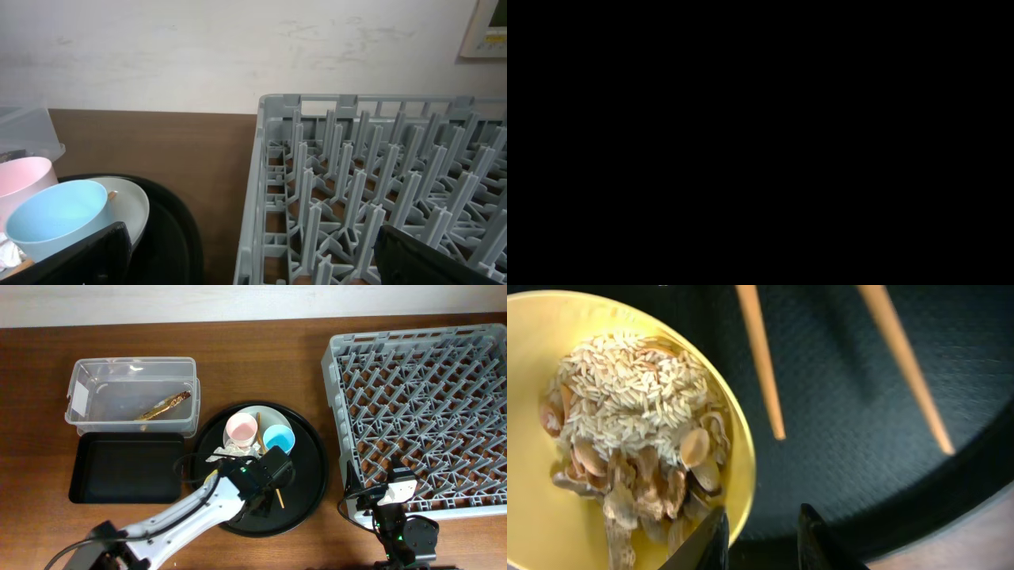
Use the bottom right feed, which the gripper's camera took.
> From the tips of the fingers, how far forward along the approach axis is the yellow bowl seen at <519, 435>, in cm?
4.7 centimetres.
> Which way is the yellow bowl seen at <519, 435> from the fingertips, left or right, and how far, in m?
About 0.117 metres left.
